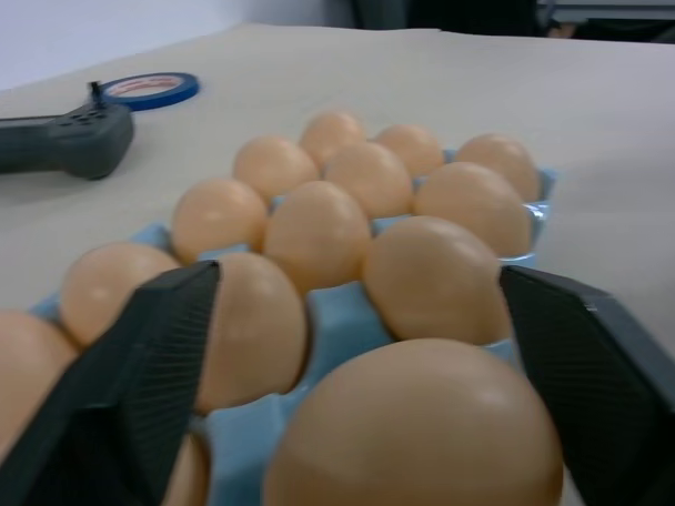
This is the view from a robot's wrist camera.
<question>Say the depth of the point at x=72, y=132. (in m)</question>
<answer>0.291</answer>
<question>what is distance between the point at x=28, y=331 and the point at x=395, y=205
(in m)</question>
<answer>0.142</answer>
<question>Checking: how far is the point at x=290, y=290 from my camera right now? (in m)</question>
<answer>0.134</answer>
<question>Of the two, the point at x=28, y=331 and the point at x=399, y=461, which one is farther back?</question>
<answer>point at x=28, y=331</answer>
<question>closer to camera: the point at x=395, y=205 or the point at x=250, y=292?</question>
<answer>point at x=250, y=292</answer>
